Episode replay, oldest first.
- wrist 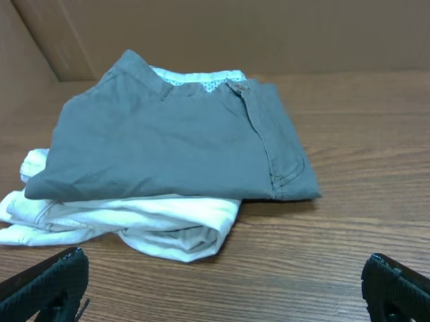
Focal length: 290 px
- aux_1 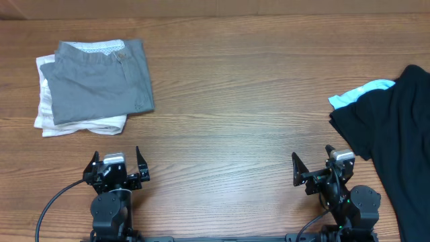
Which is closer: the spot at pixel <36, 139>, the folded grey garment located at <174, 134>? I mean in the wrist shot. the folded grey garment located at <174, 134>
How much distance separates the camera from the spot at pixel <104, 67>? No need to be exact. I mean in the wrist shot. 26 inches
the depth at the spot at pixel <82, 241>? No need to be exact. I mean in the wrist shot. 12 inches
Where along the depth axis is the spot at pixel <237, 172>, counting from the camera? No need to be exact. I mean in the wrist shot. 11 inches
